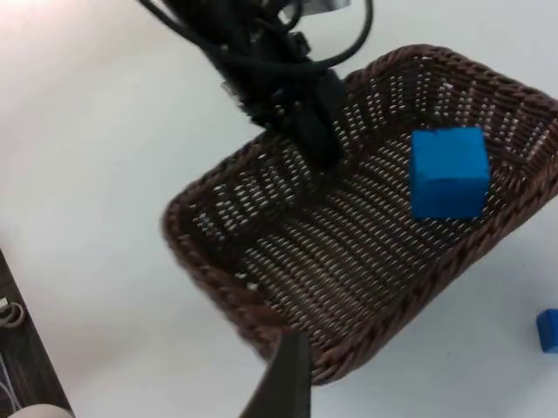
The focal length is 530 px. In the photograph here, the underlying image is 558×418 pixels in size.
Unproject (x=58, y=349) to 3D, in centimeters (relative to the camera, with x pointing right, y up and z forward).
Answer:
(-19.1, -11.0, 46.8)

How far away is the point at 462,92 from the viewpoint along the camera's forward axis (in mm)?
478

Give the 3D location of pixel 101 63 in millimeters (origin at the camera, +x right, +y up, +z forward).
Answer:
(-200, 183, 609)

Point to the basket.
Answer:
(218,279)

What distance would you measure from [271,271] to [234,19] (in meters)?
0.205

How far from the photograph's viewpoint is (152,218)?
0.520m

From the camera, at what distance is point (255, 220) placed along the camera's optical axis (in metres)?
0.463

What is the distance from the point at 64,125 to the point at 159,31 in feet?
0.520

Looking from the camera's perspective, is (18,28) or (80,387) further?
(18,28)

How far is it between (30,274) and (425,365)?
0.366m

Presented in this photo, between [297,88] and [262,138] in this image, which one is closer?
[297,88]

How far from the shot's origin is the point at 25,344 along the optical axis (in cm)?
47.4

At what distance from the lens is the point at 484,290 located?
47.2 cm

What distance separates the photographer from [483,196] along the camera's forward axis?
1.424 ft

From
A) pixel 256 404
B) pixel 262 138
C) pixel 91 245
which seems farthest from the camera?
pixel 91 245

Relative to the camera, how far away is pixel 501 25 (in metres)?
0.601

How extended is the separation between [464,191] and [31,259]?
0.395 meters

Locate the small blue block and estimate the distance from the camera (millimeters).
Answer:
[547, 329], 433 millimeters

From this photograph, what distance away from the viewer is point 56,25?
0.638 meters
